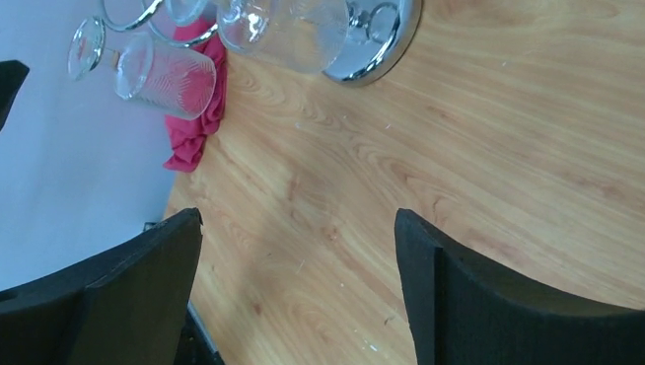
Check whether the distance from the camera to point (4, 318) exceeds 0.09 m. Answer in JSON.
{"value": false}

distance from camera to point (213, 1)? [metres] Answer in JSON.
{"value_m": 0.245}

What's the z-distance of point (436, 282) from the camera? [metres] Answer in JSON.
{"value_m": 0.099}

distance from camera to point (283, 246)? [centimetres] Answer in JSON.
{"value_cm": 53.8}

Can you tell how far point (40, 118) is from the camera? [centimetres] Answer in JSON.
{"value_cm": 66.6}

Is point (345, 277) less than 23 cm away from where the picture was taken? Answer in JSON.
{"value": false}

